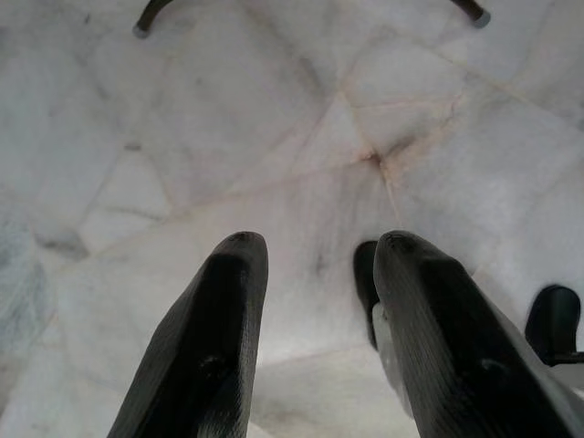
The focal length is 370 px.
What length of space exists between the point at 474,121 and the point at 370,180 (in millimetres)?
212

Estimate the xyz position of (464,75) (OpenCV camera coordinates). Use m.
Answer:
(0.303, -0.259, 0.659)

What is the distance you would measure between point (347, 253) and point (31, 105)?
796mm

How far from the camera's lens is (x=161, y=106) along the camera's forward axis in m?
0.747

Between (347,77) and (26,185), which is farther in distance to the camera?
(26,185)

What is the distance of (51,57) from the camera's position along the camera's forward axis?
843mm

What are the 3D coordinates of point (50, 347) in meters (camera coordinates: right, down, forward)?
(-0.509, 0.267, 0.756)

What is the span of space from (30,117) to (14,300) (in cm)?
41.4

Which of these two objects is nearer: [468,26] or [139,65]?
[468,26]

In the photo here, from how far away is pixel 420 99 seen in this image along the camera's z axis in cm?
66.5

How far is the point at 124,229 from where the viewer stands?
0.739m

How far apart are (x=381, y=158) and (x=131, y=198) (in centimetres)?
49.8

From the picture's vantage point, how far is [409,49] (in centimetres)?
67.0

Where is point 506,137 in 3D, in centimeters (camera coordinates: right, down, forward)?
(37.5, -14.4, 64.8)

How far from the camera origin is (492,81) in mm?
653

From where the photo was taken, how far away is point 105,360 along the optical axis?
73.8 cm

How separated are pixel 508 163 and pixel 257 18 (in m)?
0.540

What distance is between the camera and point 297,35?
69.6 centimetres

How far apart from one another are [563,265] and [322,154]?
1.525 ft

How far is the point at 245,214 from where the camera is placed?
696mm
